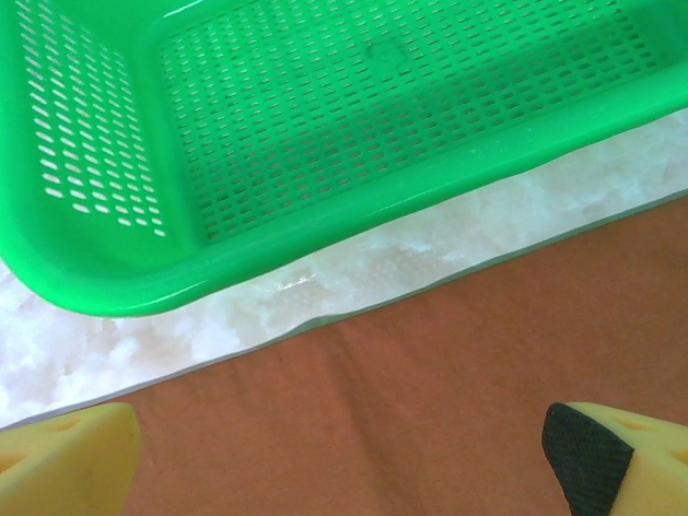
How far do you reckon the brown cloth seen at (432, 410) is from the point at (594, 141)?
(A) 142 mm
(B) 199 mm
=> (A) 142 mm
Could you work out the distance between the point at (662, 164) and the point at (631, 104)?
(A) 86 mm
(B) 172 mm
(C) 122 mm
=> (C) 122 mm
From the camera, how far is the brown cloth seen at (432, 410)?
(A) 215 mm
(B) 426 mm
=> (A) 215 mm
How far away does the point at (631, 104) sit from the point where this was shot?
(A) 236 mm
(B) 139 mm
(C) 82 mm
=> (B) 139 mm
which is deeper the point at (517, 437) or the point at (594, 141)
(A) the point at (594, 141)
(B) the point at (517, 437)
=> (B) the point at (517, 437)
